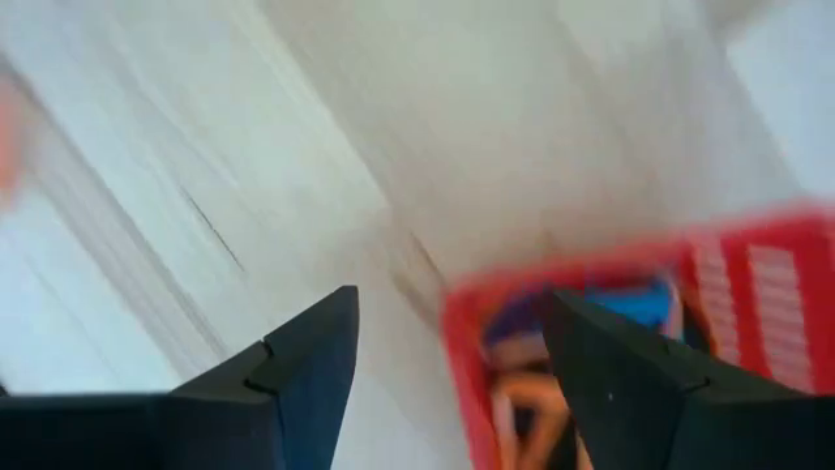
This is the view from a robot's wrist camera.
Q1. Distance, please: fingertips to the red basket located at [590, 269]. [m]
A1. approximately 0.090 meters

